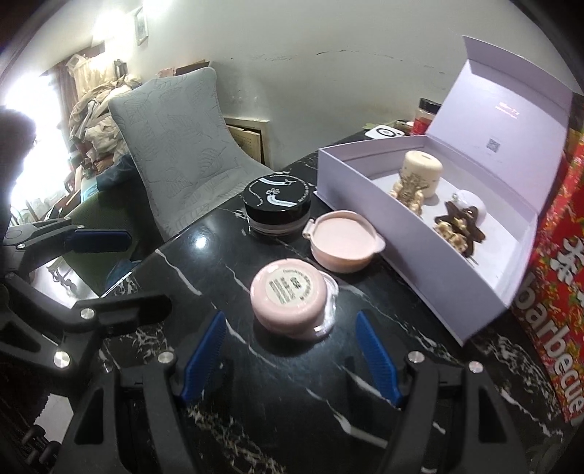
Input: If air were blown at the dark brown star-shaped clip at pixel [457, 226] from the outside inward toward the photo's middle, which way would the dark brown star-shaped clip at pixel [457, 226] be pushed, left or right?
Output: left
Input: Viewed in portrait after a clockwise quarter-turn, does the dark brown star-shaped clip at pixel [457, 226] lie toward the top or bottom?
Output: bottom
Input: In a camera coordinate system whose z axis points into the scene, would the black-lidded jar at pixel [277, 204] sit at a higher z than the pink jar at pixel [288, 296]?
Output: yes
Input: If I flick the cream cylinder at pixel [422, 171] sideways toward whichever left-or-right border of the image is farthest, does it go right or left?
Output: left
Input: To move the pink jar at pixel [288, 296] onto the spot of the cream cylinder at pixel [422, 171] by the shortest path, which way does it go in the image, right or left?
Output: right
Input: To set a sponge in the same half of the image as the gold hair clip at pixel [408, 193], should the robot put it in the left or right half?
Output: right
